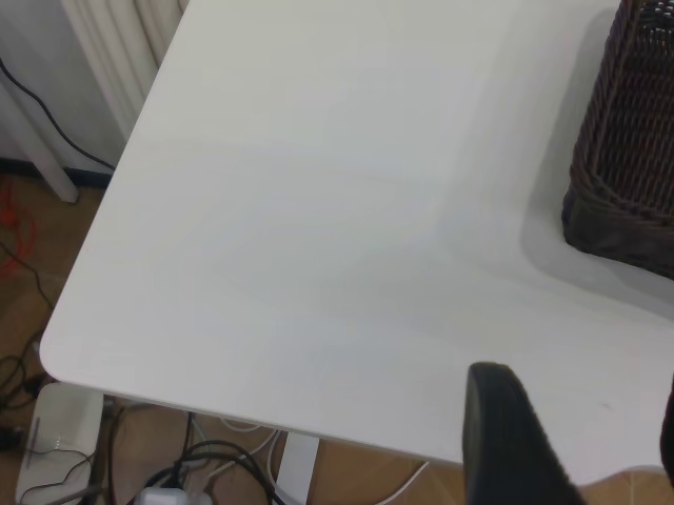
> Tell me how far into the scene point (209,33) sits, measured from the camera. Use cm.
approximately 64 centimeters
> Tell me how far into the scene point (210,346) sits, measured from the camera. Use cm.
approximately 49 centimeters
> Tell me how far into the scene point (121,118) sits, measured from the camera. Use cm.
approximately 104 centimeters
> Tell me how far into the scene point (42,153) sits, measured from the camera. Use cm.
approximately 147 centimeters
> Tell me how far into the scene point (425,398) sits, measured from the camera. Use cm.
approximately 47 centimeters
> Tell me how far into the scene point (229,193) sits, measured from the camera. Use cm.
approximately 55 centimeters
